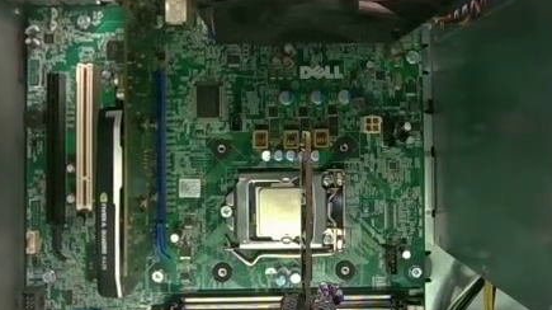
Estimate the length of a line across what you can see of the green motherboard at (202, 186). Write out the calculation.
Actual size ≈ 24.2 cm
Edges: (27, 186), (421, 186)
Size in the image = 421 − 27 = 394 px
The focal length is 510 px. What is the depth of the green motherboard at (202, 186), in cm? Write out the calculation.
Depth = focal length × actual size ÷ size in the image = 510 × 24.2 ÷ 394 = 31.3 cm
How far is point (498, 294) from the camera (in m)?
0.319
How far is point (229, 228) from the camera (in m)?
0.305
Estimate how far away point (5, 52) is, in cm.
29.1
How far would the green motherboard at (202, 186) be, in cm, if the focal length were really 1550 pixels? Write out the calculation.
Depth = focal length × actual size ÷ size in the image = 1550 × 24.2 ÷ 394 = 95.2 cm
